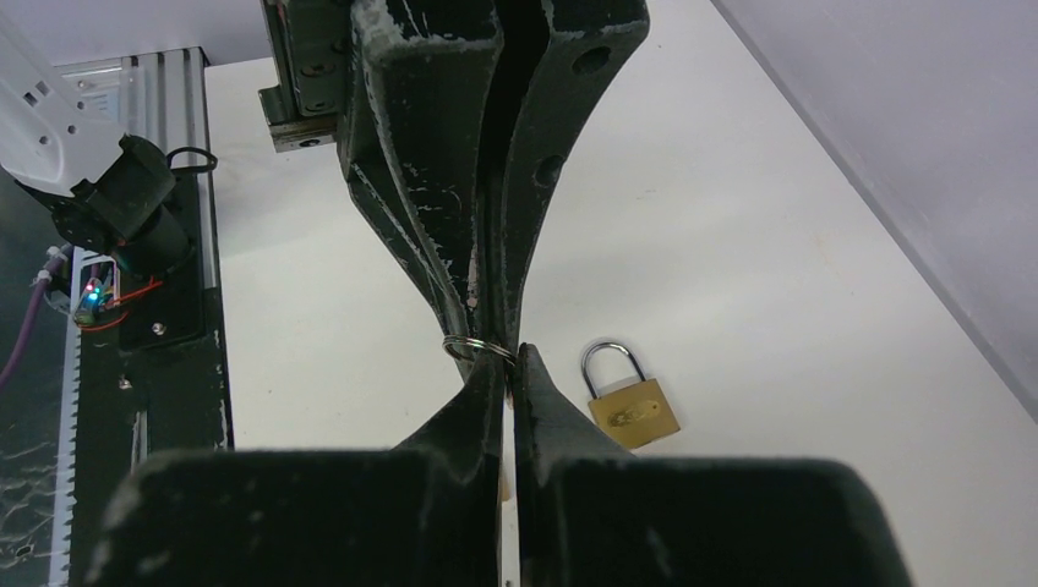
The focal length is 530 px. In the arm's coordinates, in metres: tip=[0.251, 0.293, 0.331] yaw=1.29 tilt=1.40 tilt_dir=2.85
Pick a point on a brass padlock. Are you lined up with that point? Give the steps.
Brass padlock: at (632, 412)
Where the gripper would land if it went straight down: (485, 509)
Gap right in the picture ≈ 0.124 m
Gap up in the picture ≈ 0.078 m
Picture right, in the arm's axes = (cos(yaw), sin(yaw)) = (cos(1.29), sin(1.29)) = (0.277, 0.961)
Picture up, in the arm's axes = (-sin(yaw), cos(yaw)) = (-0.961, 0.277)
Move = gap right * picture right + gap up * picture up = 0.124 * (0.277, 0.961) + 0.078 * (-0.961, 0.277) = (-0.041, 0.141) m
Goal = tip + move = (0.251, 0.293) + (-0.041, 0.141) = (0.210, 0.434) m
Length of the move = sqrt((-0.041)^2 + 0.141^2) = 0.147 m
Lined up (within 0.02 m)? 0.147 >= 0.02, so no
